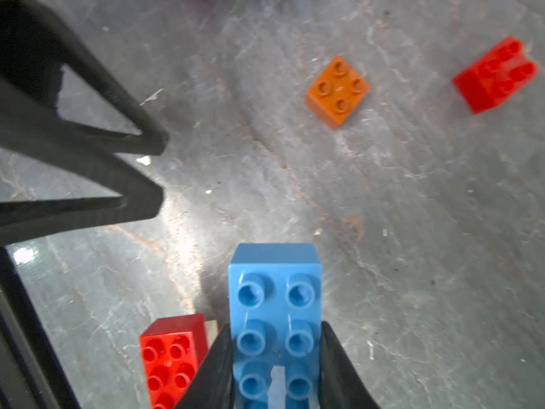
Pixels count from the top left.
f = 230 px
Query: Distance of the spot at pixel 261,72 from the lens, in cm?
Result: Maybe 17.6 centimetres.
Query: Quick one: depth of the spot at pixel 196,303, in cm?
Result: It's 19.0 centimetres away.
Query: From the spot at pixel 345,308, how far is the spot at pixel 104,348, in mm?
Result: Around 204 millimetres.
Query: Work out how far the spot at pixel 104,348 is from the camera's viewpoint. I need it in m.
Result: About 0.195 metres from the camera.
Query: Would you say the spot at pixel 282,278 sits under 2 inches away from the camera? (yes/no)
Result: No.
